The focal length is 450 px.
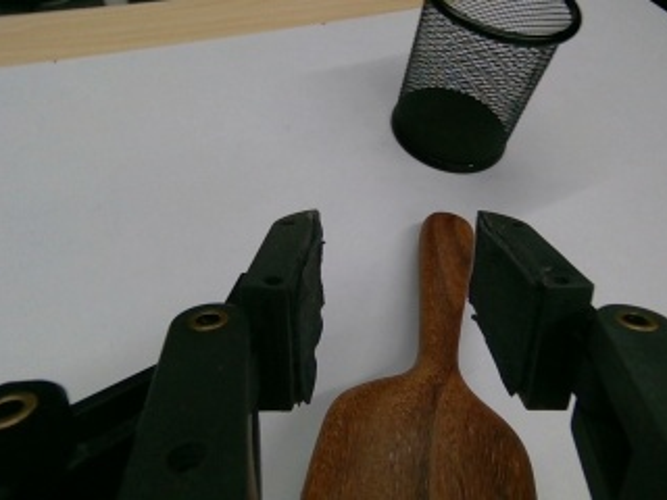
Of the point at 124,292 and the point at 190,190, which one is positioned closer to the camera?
the point at 124,292

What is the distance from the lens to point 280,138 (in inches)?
11.66

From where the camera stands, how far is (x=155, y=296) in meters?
0.225

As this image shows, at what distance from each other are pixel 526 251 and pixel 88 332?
0.197 m

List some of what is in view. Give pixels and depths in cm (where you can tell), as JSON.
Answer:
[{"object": "mesh cup", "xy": [474, 84]}, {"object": "hairbrush", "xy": [426, 417], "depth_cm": 16.3}]

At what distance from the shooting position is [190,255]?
0.787 feet

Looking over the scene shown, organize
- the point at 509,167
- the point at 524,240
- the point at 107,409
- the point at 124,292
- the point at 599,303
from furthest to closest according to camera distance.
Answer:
1. the point at 509,167
2. the point at 599,303
3. the point at 124,292
4. the point at 524,240
5. the point at 107,409

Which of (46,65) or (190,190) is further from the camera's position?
(46,65)

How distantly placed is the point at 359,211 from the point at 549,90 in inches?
8.60

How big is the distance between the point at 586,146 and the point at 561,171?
4.2cm

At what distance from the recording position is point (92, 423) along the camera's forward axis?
0.224 ft

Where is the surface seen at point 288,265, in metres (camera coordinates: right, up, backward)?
(-0.008, -0.003, -0.086)

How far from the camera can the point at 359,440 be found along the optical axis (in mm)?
159

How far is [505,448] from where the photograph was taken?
0.162m

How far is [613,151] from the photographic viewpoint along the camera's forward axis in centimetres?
32.7

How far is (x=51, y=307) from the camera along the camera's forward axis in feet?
0.712

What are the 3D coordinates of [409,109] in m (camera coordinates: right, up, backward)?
(0.049, 0.089, -0.284)

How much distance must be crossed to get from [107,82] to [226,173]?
113mm
